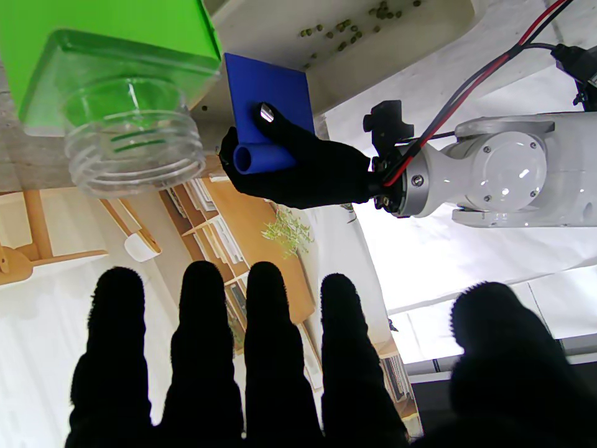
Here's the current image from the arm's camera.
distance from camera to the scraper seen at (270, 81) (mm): 331
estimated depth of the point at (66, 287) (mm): 432
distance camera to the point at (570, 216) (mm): 324
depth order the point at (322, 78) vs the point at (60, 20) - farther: point at (322, 78)
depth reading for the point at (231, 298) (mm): 597
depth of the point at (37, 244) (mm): 434
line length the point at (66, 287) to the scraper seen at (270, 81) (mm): 368
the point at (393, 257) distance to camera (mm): 1770
